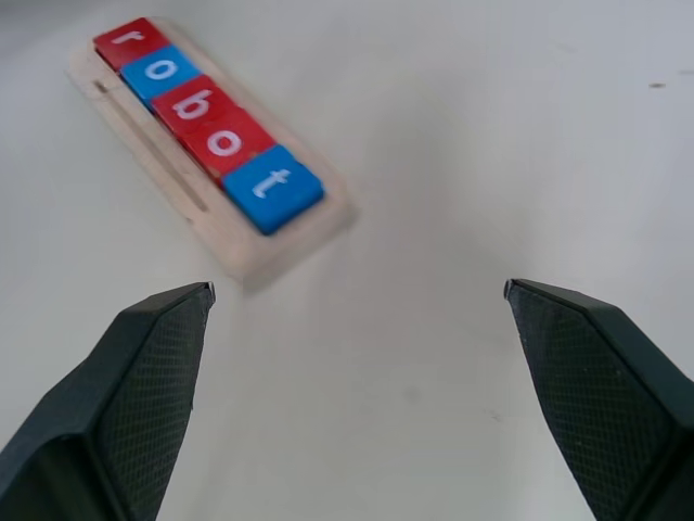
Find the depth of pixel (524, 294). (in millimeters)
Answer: 98mm
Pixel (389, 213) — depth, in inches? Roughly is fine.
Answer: 7in
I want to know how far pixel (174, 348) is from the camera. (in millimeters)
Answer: 78mm
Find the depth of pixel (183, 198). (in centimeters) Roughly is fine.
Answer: 18cm
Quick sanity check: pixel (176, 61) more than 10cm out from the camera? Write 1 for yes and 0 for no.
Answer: 1
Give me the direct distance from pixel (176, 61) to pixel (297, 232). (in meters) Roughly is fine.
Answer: 0.11m
